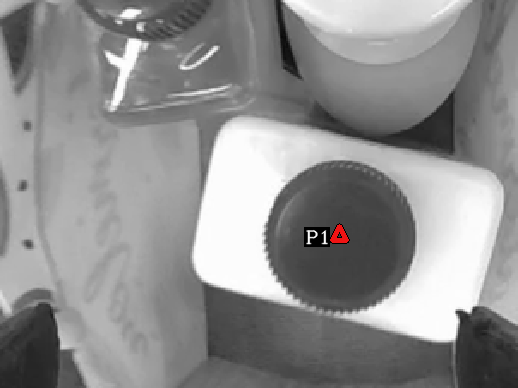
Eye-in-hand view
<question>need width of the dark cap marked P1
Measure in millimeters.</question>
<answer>34 millimetres</answer>
